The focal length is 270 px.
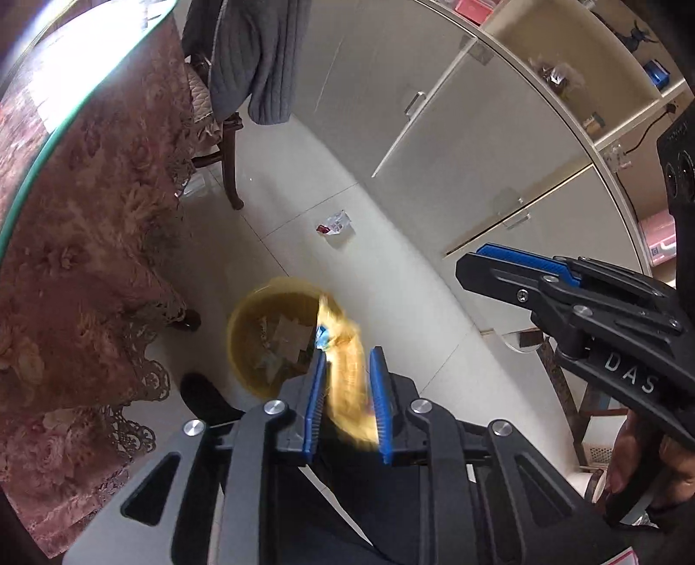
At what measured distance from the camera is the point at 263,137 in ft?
3.24

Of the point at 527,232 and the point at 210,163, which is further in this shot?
the point at 527,232

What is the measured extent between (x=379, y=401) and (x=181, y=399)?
0.83 m

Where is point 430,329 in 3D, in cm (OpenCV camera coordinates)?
(31.7, 15.1, 99.1)

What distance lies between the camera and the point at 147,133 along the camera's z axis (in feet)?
0.55

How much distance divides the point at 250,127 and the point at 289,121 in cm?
18.8

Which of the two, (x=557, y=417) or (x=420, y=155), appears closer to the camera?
(x=420, y=155)

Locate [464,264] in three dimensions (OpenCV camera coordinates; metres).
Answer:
(0.055, -0.012, 0.117)

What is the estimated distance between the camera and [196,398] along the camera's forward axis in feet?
2.11

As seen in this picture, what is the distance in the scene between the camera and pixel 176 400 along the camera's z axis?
64.9cm

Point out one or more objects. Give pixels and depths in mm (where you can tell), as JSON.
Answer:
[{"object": "round yellow plastic bin", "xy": [243, 322]}, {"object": "yellow snack wrapper", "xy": [348, 374], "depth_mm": 112}]

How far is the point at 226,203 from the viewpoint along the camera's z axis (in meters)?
0.86

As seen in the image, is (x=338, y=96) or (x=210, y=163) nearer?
(x=210, y=163)

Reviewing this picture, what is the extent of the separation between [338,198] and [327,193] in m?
0.05

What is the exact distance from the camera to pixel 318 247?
0.93m

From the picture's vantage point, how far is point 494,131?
0.52 m

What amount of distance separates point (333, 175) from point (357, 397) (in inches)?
41.82

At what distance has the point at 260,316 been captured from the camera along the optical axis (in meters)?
0.72
